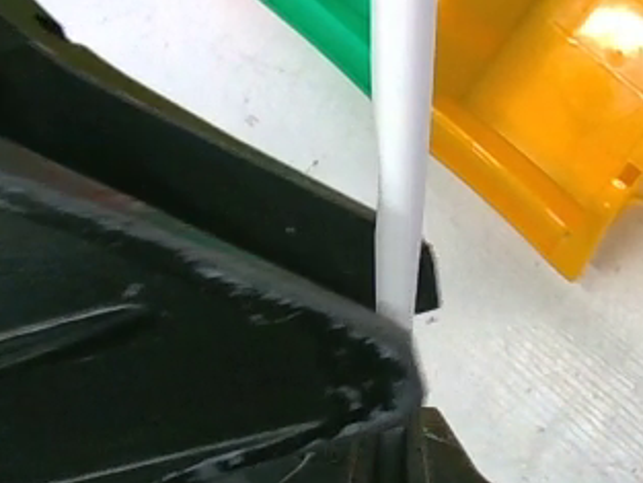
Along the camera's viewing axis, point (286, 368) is 4 inches out.
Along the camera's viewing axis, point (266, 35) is 20 inches out.
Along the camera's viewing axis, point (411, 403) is 4 inches out.
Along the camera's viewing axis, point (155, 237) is 4 inches out.
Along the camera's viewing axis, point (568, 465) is 15 inches out.
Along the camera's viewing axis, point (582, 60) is 15 inches out.
